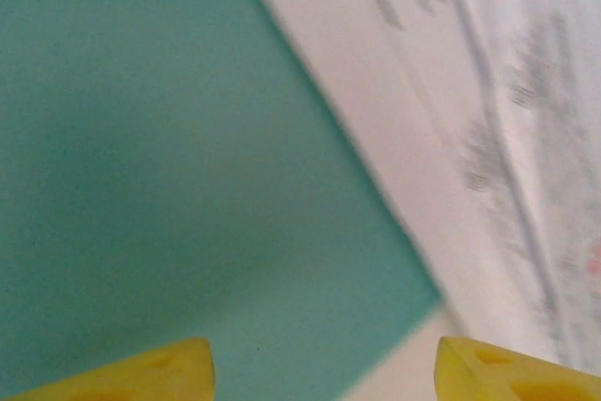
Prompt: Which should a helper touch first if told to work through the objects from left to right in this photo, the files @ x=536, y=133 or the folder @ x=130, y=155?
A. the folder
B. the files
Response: A

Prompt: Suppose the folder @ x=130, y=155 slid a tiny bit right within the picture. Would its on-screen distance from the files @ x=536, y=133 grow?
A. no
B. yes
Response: A

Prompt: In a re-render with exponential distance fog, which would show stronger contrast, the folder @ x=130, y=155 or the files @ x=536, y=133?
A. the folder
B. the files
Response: A

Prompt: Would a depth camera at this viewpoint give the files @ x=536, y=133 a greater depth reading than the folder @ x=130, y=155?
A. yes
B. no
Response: A

